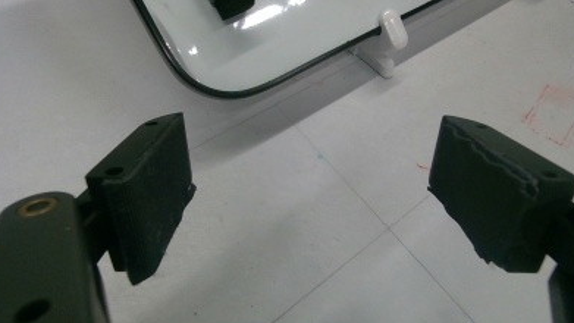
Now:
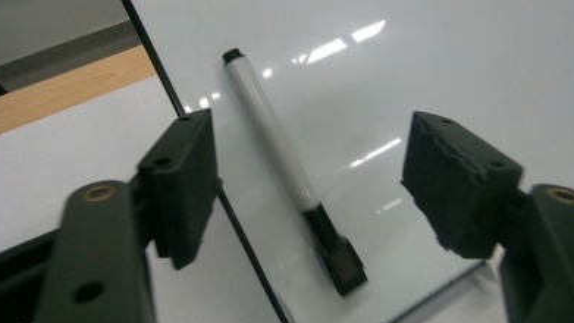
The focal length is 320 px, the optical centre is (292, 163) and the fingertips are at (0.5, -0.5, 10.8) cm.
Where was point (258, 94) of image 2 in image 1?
out of view
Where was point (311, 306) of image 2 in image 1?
[197, 36]
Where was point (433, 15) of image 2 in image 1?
out of view
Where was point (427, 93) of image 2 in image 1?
out of view
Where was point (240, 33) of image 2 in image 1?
out of view
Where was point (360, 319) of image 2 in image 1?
[256, 63]
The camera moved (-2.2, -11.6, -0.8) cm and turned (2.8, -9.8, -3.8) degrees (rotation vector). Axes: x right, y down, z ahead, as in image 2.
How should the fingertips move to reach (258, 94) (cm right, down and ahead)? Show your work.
Same point in image 1: out of view, so can't triangulate
Depth ≈ 13.9 cm
Right of the camera = (x - centre x) × depth / focal length = (258 - 292) × 13.9 / 320 = -1.5 cm
Down from the camera = (y - centre y) × depth / focal length = (94 - 163) × 13.9 / 320 = -3.0 cm
From the fingertips = (right, down, depth) - fingertips = (-1.5, -3.0, 13.9) - (0.5, -0.5, 10.8) = (-2.0, -2.5, 3.1) cm
Is that point where the fingertips would close? no
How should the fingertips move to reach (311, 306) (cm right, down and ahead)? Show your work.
Same point in image 1: (197, 36)
Lens distortion: small
With the camera's turn undone = (197, 36) rotated by (-2.8, 9.8, 3.8) degrees = (263, 54)
Parallax in y = 54 - 306 = -252 px
Pixels from centre = 54 - 163 = -109 px
Depth = (focal length × move down - pixels from centre × move ahead) / parallax = (320 × (-11.6) - (-109) × (-0.8)) / (-252) = (-3712 - 87.2) / (-252) = -3799.2 / (-252) = 15.1 cm
Right of the camera = (x - centre x) × depth / focal length = (311 - 292) × 15.1 / 320 = 0.9 cm
Down from the camera = (y - centre y) × depth / focal length = (306 - 163) × 15.1 / 320 = 6.7 cm
From the fingertips = (right, down, depth) - fingertips = (0.9, 6.7, 15.1) - (0.5, -0.5, 10.8) = (0.4, 7.2, 4.3) cm
Is that point where the fingertips would close? no
